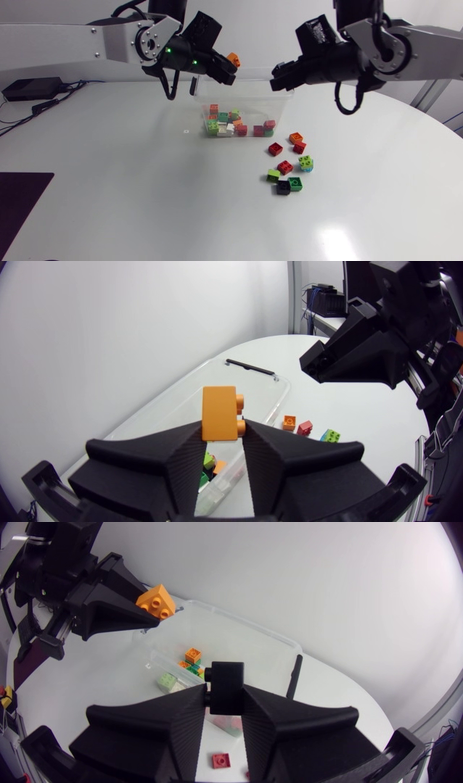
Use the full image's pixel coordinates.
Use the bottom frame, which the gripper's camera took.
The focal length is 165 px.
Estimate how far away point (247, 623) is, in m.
0.344
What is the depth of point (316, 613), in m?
0.497
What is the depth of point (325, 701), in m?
0.416
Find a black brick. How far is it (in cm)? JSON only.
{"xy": [225, 685], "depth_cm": 9.9}
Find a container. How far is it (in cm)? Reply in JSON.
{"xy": [249, 637], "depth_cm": 35.6}
